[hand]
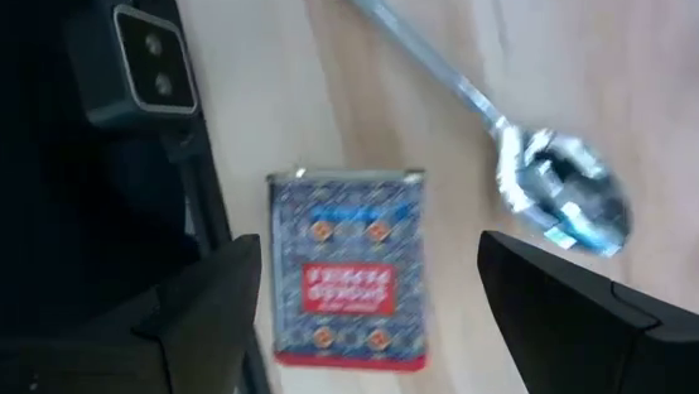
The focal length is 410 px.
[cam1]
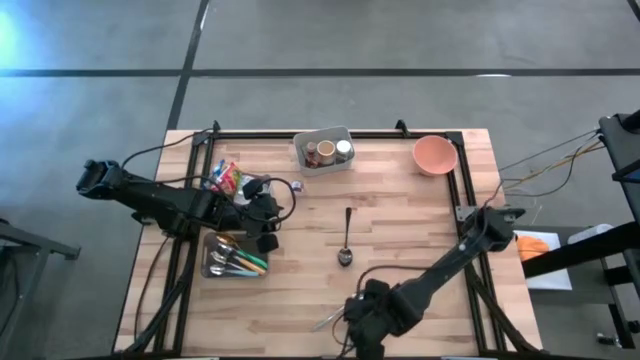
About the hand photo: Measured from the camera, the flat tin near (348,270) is sixteen centimetres away.
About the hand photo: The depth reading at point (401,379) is twenty-two centimetres.
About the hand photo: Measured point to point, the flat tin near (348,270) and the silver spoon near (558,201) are nine centimetres apart.
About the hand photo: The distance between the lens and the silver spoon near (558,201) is eighteen centimetres.
